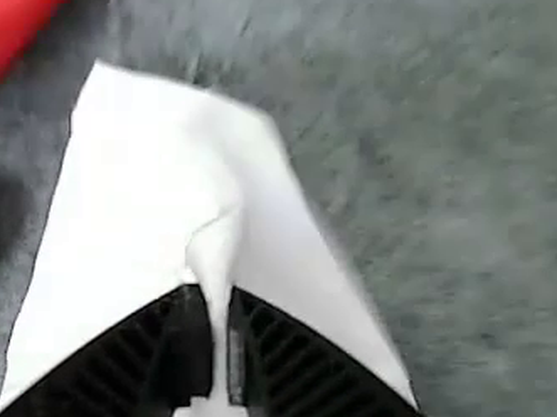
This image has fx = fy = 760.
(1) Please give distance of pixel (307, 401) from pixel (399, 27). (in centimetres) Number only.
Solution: 14.7
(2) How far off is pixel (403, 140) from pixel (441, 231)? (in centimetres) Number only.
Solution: 3.0
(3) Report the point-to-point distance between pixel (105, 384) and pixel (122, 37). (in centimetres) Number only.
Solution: 13.5
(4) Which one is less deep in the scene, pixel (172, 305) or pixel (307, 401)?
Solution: pixel (307, 401)
